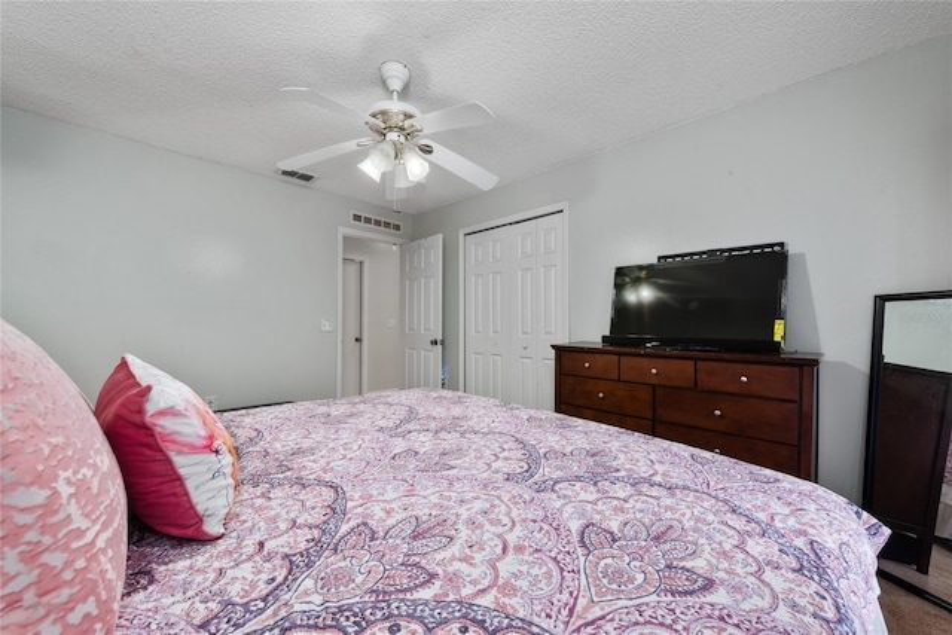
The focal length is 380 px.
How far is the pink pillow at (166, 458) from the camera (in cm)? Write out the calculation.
Opposite edges: (132, 354), (202, 540)
Actual size ≈ 40.7 cm
Size in pixels = sqrt((202 - 132)^2 + (540 - 354)^2) = 199 px
Depth = focal length * actual size / size in pixels = 380 * 40.7 / 199 = 77.7 cm
